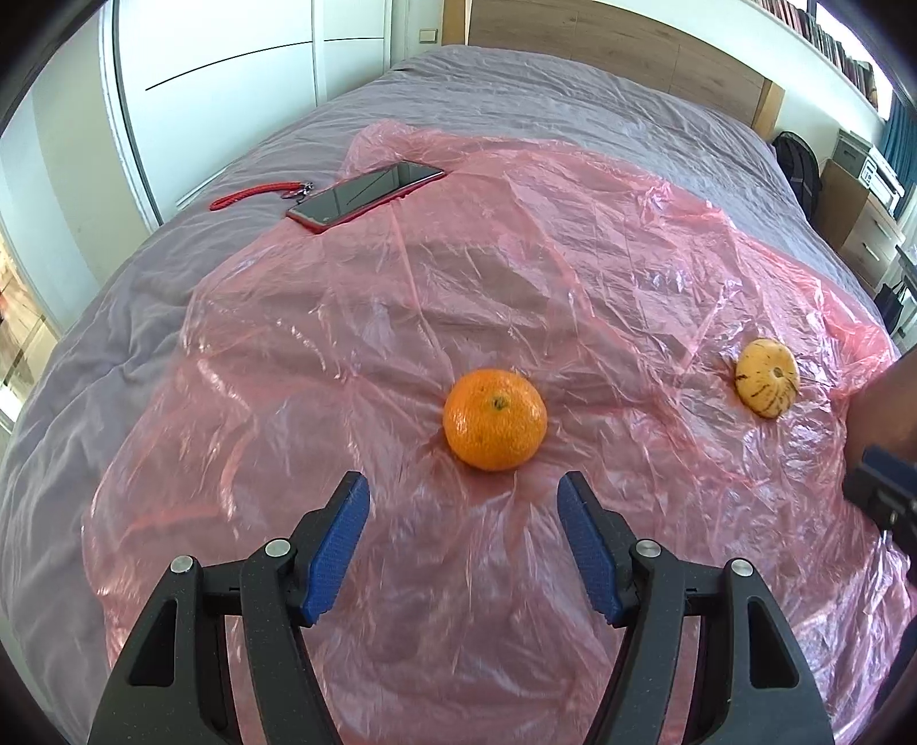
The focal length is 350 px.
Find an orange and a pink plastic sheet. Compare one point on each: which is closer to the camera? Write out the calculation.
Orange: at (494, 420), depth ≈ 14.0 cm
Pink plastic sheet: at (402, 298), depth ≈ 18.8 cm
Comparison: 14.0 < 18.8
Closer to the camera: orange
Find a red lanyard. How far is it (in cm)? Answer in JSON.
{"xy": [229, 200], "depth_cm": 28.2}
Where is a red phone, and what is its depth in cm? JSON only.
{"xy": [367, 196], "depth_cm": 29.0}
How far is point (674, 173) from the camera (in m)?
0.40
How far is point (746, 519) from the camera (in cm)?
12.8
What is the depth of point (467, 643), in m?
0.11
